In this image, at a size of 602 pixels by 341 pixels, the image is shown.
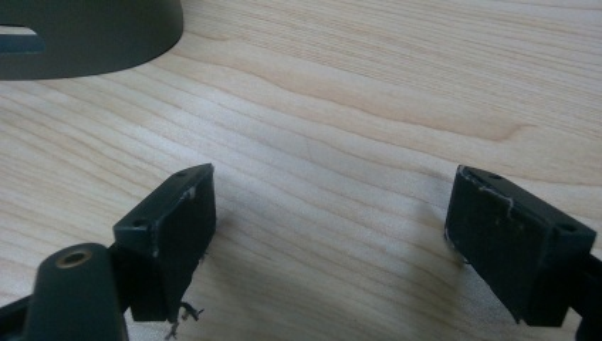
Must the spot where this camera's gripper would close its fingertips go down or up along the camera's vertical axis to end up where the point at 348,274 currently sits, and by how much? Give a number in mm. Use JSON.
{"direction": "down", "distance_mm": 38}

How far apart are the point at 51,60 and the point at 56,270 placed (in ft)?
0.52

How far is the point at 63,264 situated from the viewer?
63 millimetres

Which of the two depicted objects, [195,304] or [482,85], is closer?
[195,304]

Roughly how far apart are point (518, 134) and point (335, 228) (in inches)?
4.31

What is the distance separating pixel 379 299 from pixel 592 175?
123mm

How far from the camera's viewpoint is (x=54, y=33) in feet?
0.51

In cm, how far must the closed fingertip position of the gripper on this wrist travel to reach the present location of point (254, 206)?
4.6

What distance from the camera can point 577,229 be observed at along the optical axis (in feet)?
0.22

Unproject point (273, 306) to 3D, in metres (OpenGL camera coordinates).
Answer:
(-0.011, -0.057, -0.128)

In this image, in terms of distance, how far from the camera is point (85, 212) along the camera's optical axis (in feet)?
0.47

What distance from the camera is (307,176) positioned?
0.15 meters

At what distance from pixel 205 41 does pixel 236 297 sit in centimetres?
14.8

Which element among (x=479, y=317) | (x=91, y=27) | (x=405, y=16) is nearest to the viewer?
(x=479, y=317)

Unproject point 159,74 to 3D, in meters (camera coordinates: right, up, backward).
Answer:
(-0.081, 0.055, -0.177)

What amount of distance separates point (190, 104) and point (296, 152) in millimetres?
65

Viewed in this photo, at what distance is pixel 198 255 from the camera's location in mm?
92

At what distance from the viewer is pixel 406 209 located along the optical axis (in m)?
0.14

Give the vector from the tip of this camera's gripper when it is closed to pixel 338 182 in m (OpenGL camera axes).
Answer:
(0.010, 0.001, -0.037)

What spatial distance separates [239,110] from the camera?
0.548ft

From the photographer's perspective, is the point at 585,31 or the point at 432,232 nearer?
the point at 432,232

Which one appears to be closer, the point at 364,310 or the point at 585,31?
the point at 364,310

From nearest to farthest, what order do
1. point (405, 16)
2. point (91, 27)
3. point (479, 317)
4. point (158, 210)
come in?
1. point (158, 210)
2. point (479, 317)
3. point (91, 27)
4. point (405, 16)

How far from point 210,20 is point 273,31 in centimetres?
4.2

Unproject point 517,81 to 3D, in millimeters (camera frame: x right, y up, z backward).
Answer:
(123, 50, -174)

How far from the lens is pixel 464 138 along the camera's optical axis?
6.27 inches

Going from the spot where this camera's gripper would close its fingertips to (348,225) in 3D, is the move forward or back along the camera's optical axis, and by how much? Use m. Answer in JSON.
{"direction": "forward", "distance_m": 0.029}
